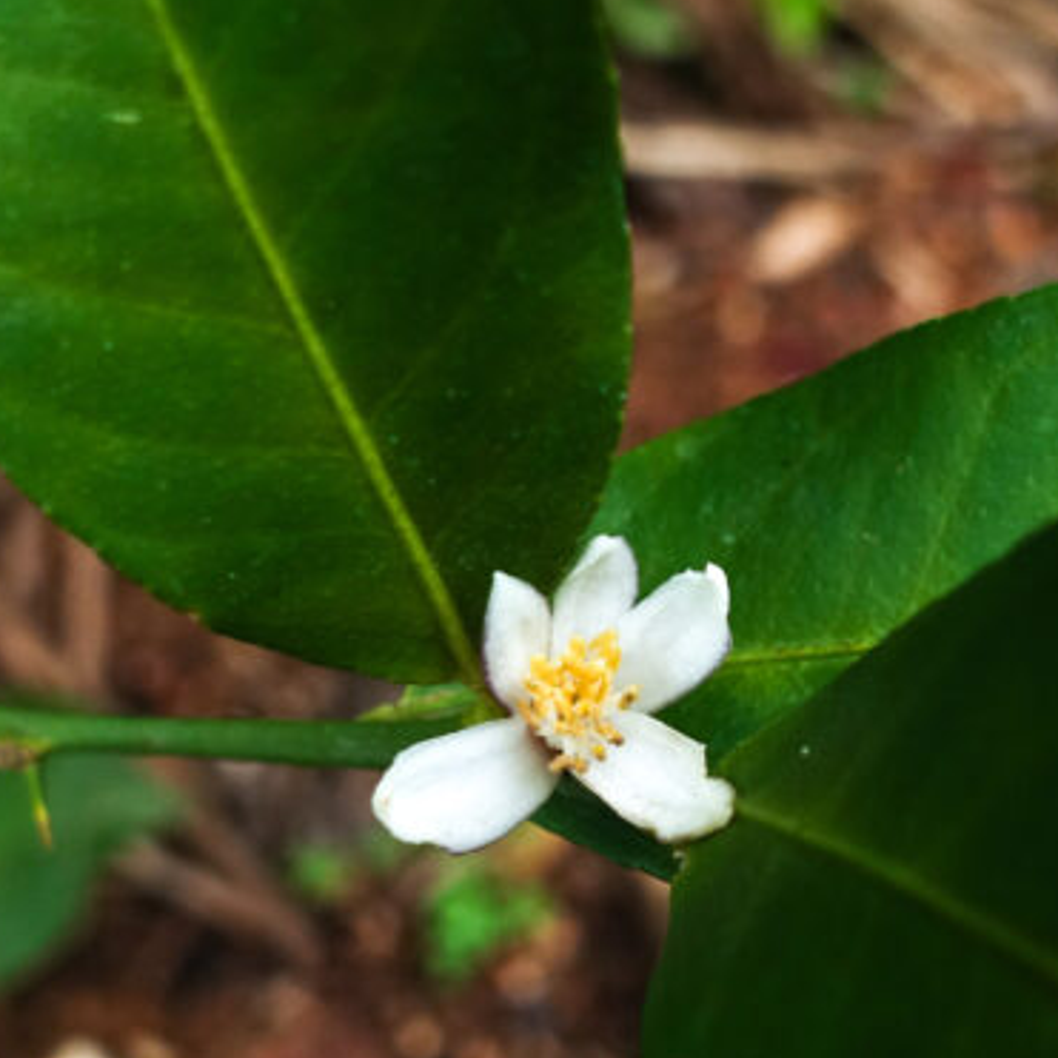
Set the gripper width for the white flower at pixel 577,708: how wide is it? 2.9 cm
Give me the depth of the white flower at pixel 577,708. 17.3 cm
